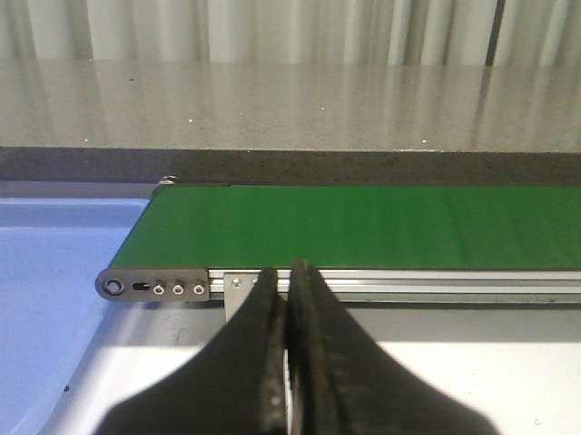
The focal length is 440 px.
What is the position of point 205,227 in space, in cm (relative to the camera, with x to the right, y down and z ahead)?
(-7.4, 2.7, 38.6)

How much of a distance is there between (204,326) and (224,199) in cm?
12.3

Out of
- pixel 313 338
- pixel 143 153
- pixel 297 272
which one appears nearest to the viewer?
pixel 313 338

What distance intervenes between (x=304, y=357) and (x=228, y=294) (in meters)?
0.252

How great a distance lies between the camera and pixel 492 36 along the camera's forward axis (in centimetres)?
110.3

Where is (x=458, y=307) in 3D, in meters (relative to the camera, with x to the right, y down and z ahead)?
(0.149, 0.098, 0.398)

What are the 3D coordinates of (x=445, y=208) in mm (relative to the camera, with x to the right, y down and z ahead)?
(145, 11, 420)

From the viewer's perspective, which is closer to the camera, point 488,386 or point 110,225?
point 488,386

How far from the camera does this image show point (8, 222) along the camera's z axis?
1.708ft

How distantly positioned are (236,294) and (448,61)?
3.296ft

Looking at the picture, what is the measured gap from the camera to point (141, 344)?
0.353 metres

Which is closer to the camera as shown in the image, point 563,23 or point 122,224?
point 122,224

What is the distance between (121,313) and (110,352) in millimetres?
46

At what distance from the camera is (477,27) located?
3.535ft

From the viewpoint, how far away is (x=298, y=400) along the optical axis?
0.092 m

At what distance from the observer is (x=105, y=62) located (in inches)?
41.22

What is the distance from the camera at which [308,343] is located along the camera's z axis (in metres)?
0.087

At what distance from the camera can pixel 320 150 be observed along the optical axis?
501mm

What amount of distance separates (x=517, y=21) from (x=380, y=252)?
990mm

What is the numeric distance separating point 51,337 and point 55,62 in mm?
872

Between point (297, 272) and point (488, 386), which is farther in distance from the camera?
point (488, 386)

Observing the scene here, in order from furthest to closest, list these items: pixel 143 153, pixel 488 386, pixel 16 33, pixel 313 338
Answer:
pixel 16 33 > pixel 143 153 > pixel 488 386 > pixel 313 338

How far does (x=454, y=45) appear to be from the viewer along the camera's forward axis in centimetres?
111.5
